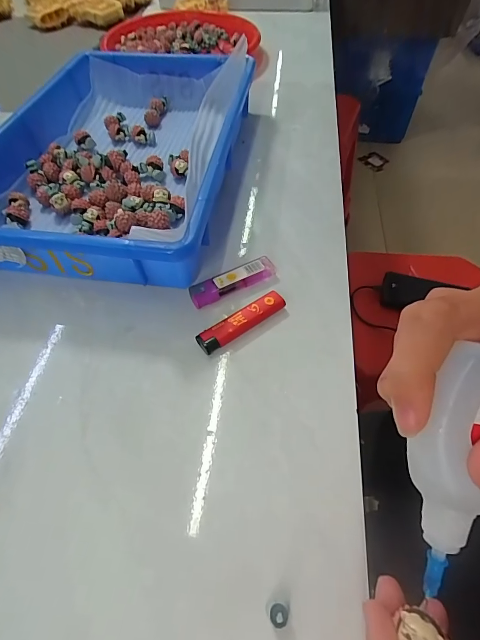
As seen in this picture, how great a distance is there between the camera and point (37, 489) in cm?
23.1

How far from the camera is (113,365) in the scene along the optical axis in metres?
0.28

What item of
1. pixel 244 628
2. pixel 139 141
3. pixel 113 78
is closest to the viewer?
pixel 244 628

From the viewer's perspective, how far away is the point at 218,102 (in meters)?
0.47

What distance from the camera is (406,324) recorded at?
12.6 cm

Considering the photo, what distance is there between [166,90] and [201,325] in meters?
0.40

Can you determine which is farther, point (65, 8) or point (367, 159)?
point (367, 159)

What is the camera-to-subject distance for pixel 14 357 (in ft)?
0.95

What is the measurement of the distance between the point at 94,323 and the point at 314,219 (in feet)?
0.80

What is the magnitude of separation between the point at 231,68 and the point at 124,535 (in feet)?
1.71

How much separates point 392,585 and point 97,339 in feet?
0.82

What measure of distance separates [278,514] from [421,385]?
0.477 feet

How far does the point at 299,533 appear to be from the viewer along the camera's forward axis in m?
0.22

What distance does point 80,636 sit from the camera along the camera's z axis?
0.624 feet

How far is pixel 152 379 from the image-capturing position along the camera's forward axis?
0.915ft

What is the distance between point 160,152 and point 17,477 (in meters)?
0.39

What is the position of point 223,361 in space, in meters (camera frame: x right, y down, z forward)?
(-0.013, 0.032, 0.284)

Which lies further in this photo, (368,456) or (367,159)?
(367,159)

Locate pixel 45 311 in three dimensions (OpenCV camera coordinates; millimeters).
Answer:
(-166, -7, 313)

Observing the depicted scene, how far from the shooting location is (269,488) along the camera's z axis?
0.23m

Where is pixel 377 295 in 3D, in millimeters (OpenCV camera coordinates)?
(260, -45, 690)

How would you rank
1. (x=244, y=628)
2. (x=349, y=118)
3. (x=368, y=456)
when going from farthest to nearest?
(x=349, y=118)
(x=368, y=456)
(x=244, y=628)

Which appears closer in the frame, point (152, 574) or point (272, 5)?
point (152, 574)
